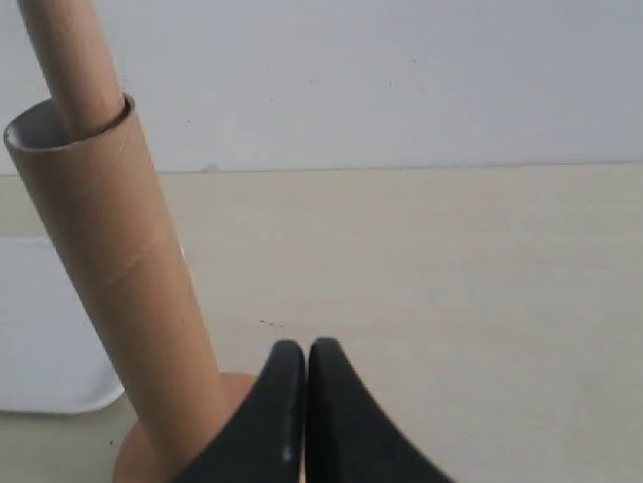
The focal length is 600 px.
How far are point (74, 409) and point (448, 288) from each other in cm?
31.0

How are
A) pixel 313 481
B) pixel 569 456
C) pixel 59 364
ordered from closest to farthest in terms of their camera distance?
pixel 313 481
pixel 569 456
pixel 59 364

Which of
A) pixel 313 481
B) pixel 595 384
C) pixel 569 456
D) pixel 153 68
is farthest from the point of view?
pixel 153 68

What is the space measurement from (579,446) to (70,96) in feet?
1.184

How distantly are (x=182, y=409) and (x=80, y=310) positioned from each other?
9.90 inches

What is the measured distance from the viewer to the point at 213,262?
0.571m

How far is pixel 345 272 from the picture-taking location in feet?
1.777

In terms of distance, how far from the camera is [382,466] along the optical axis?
75 millimetres

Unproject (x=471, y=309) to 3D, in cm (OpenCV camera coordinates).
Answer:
(12.3, 5.5, 49.4)

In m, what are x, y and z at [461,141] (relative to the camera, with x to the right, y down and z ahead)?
(0.149, -0.107, 0.635)

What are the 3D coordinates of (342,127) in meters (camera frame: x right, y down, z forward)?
(0.022, -0.123, 0.641)

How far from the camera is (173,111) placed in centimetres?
65.4

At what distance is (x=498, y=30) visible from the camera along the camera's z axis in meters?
0.554

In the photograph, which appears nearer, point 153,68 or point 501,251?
point 501,251

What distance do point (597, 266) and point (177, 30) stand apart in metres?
0.451

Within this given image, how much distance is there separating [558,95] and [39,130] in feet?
1.646

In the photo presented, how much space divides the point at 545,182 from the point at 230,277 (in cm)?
33.7

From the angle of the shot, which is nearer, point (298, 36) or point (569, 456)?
point (569, 456)

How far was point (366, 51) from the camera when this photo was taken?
582 mm

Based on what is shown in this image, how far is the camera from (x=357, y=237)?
580 millimetres

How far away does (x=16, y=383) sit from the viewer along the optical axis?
0.477 m

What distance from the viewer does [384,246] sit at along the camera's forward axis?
565 mm

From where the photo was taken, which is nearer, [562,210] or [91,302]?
[91,302]
